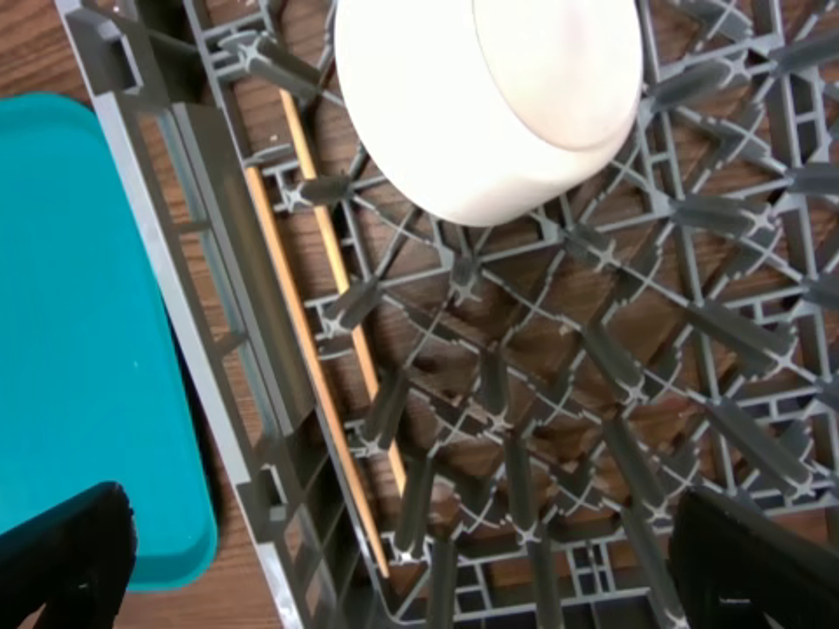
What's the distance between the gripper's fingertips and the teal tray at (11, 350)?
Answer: 35.6 centimeters.
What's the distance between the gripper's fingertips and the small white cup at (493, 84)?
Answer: 13.2 centimeters.
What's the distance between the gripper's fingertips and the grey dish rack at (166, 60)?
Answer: 24.1 centimeters.
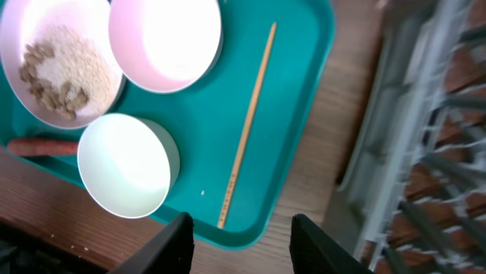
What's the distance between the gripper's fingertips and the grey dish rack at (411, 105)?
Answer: 12.5 centimeters.
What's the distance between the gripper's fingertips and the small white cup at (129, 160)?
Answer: 26.2 centimeters.
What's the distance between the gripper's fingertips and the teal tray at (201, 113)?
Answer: 20.5 centimeters.
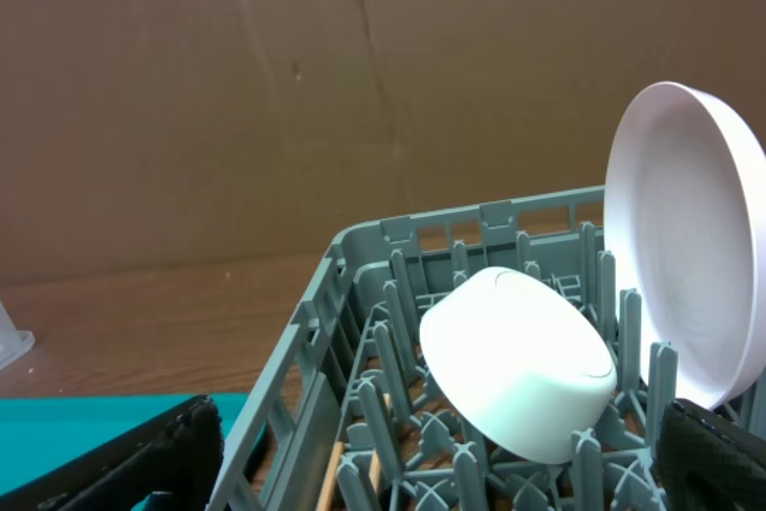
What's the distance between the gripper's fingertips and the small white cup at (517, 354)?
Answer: 13.6 centimeters.
